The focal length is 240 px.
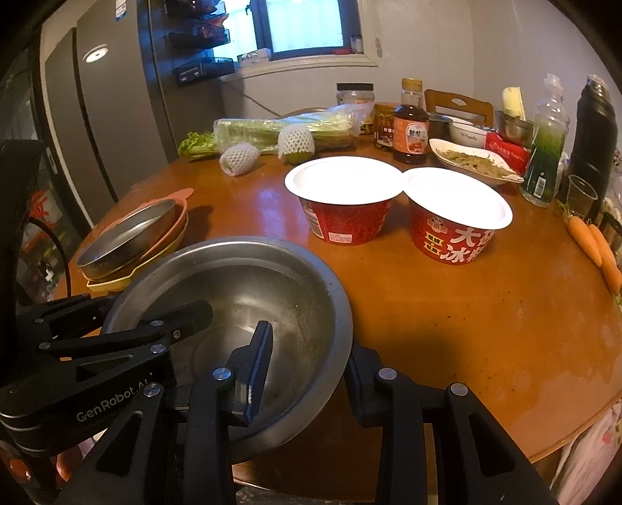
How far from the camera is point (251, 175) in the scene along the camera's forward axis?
370mm

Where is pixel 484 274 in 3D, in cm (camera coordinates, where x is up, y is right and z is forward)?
(-0.8, 15.7, 17.0)

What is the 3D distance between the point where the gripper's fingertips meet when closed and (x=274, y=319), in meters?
0.035

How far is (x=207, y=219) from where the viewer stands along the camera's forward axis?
278mm

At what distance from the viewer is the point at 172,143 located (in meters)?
0.807

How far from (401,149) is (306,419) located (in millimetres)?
401

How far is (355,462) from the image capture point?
0.301 ft

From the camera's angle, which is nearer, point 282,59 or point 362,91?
point 362,91

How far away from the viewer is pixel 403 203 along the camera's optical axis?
263 mm

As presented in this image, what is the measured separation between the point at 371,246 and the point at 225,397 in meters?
0.178

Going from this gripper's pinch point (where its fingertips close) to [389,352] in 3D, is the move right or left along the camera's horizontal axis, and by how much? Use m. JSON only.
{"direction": "right", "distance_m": 0.051}

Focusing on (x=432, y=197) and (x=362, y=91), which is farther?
(x=362, y=91)

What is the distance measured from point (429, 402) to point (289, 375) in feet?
0.273

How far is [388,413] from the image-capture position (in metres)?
0.062

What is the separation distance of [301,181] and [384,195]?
8.4 cm

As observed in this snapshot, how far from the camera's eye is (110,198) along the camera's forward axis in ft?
3.134

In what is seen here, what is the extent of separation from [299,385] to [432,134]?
0.567m

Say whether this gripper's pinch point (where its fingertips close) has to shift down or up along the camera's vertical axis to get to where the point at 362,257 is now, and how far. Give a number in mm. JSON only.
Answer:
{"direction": "up", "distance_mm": 43}

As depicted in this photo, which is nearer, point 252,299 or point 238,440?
point 238,440

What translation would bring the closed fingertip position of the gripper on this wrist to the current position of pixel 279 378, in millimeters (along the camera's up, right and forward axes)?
(-29, -17, 0)

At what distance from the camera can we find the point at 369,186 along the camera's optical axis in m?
0.223

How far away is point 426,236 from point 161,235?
0.767 ft

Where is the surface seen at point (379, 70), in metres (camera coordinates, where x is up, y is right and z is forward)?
(1.096, 0.409, 0.972)

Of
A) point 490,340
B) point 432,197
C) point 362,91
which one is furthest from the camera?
point 362,91

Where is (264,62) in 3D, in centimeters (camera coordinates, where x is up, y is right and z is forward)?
(116.6, -24.2, 99.2)

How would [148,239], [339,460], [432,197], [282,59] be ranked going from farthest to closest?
[282,59] > [432,197] > [148,239] > [339,460]

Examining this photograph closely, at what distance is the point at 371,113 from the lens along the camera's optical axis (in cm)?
37.4
